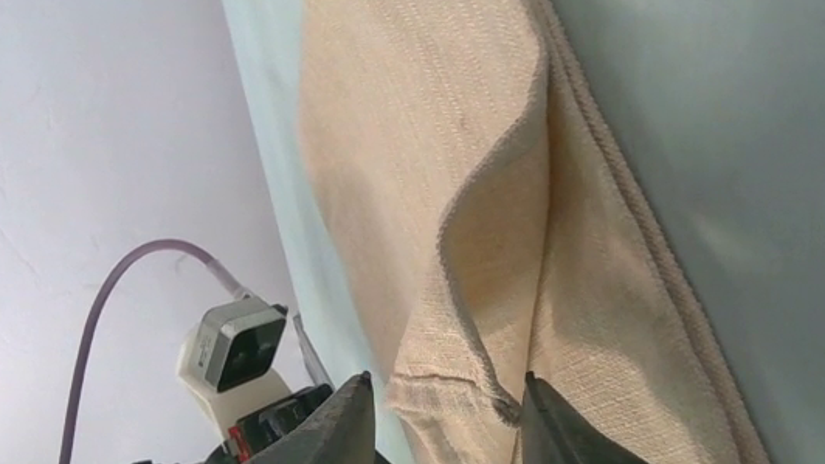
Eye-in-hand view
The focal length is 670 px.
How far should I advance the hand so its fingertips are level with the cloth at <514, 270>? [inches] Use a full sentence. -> Projected onto the approach axis, the distance from the fingertips to the cloth at <514, 270> comes to 1.3 inches.
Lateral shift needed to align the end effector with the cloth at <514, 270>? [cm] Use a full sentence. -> For the fingers to line up with the cloth at <514, 270>, the hand should shift 1.7 centimetres to the right.
